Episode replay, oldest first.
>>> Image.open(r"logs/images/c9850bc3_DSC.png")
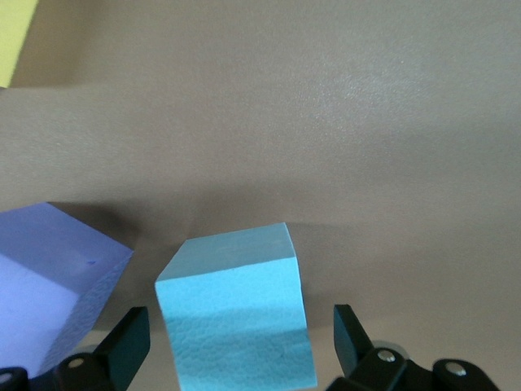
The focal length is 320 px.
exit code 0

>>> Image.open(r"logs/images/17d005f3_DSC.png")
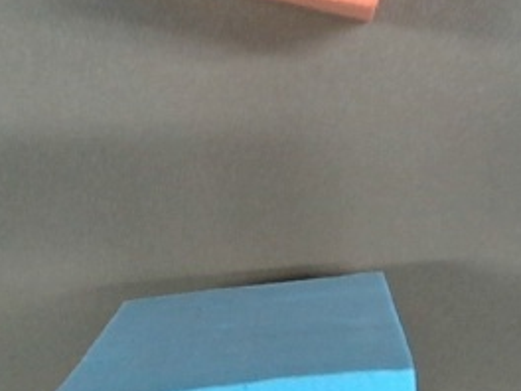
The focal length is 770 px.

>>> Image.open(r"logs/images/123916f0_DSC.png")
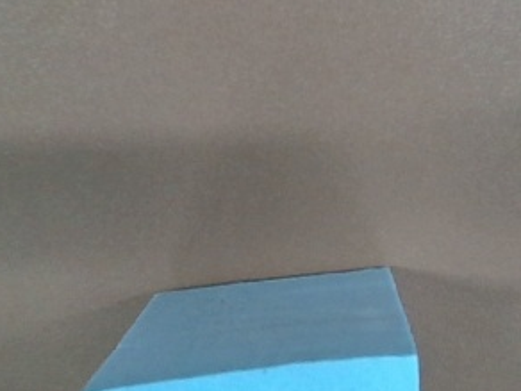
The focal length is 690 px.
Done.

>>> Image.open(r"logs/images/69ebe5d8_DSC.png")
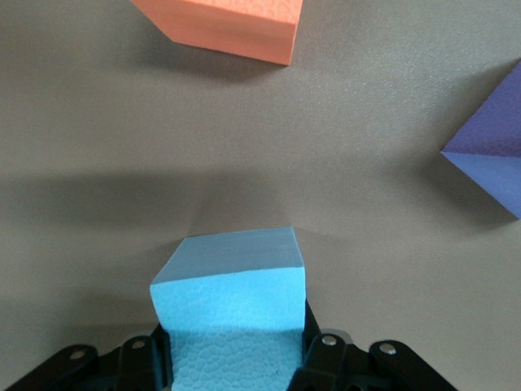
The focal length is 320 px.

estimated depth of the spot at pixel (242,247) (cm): 14.6
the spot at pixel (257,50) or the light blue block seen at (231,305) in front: light blue block seen at (231,305)
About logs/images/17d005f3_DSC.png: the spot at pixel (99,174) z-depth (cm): 20.8
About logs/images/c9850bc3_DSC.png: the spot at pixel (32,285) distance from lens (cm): 12.7
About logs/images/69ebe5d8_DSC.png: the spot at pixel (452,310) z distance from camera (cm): 18.0
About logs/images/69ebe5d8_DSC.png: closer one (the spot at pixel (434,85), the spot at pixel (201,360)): spot at pixel (201,360)
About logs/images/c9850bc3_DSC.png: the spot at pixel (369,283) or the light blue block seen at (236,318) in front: light blue block seen at (236,318)
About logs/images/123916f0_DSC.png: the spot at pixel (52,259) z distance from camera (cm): 18.8
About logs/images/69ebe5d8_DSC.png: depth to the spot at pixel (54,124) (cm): 16.9
